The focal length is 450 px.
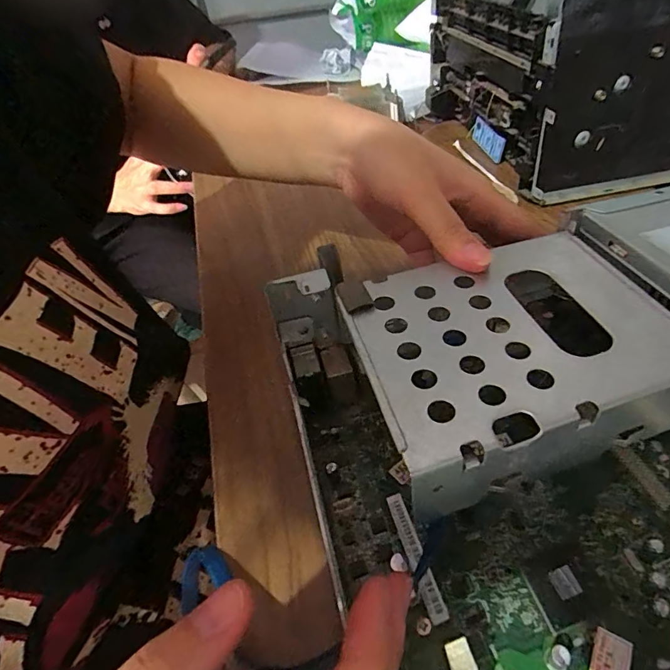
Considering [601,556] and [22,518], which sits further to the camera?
[22,518]

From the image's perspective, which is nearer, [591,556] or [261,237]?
[591,556]

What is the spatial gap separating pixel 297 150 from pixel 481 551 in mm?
237

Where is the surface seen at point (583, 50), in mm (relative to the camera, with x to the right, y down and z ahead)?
(188, -214, 311)

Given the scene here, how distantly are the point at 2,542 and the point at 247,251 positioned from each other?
0.274 metres

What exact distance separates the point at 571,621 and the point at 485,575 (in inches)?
1.34

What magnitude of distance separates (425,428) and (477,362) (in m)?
0.037

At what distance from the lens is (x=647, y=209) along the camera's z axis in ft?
0.708

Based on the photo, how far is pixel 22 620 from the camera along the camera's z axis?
18.7cm

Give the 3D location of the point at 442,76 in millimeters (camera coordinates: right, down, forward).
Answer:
(143, -336, 562)

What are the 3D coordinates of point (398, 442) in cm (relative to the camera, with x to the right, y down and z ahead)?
(2.3, 3.5, 15.0)

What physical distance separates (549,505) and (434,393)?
8.9 centimetres

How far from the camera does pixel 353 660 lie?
0.118m

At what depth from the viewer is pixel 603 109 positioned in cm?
34.7

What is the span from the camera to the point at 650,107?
0.346 m

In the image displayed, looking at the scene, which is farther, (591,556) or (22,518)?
(22,518)

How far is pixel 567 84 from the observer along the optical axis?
0.331 metres

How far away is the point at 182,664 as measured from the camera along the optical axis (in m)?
0.120

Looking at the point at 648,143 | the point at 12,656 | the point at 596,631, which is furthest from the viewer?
the point at 648,143

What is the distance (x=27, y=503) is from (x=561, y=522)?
0.730ft

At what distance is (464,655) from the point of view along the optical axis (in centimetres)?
14.7

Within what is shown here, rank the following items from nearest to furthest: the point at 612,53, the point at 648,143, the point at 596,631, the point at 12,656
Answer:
the point at 596,631, the point at 12,656, the point at 612,53, the point at 648,143

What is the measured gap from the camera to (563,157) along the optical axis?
1.289 ft
